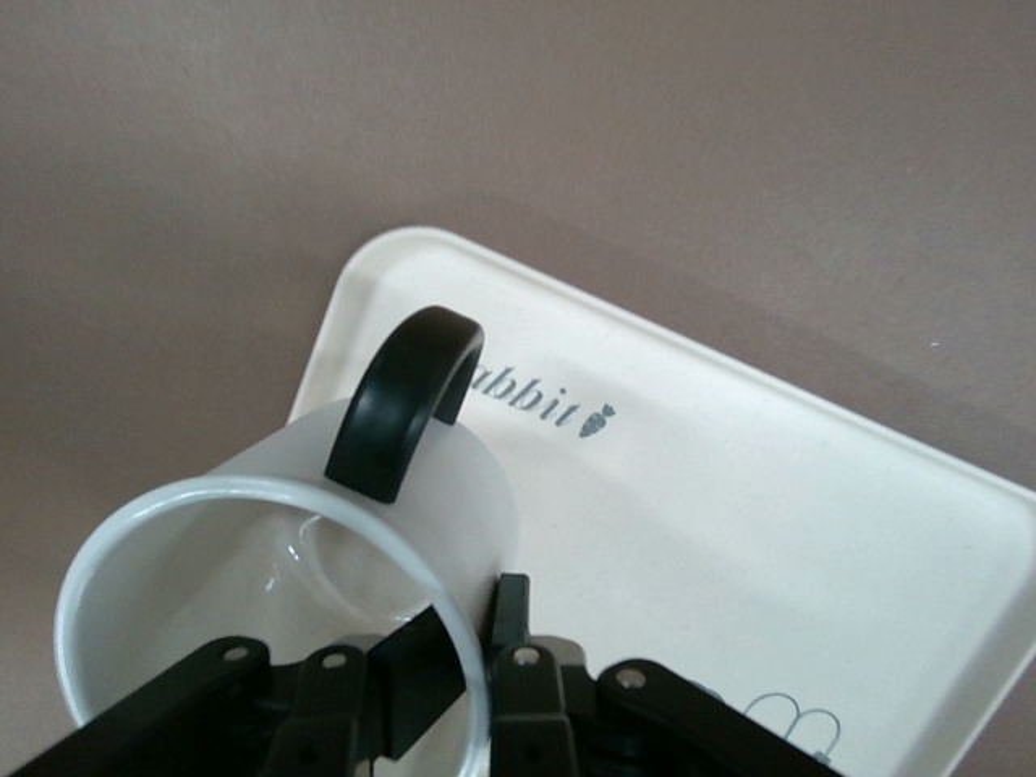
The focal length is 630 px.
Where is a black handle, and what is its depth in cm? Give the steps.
Location: (418, 373)
Edges: (364, 495), (449, 311)
Apparent size = √((449 - 364)² + (495 - 311)²) = 203 px
Real size ≈ 4.5 cm
Depth = focal length · real size / apparent size = 630 · 4.5 / 203 = 14.0 cm
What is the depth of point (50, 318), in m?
0.259
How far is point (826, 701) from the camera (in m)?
0.263
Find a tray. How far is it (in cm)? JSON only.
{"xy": [729, 530], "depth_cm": 25.2}
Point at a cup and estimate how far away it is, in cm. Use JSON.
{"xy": [297, 549], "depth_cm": 20.8}
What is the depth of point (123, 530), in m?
0.124
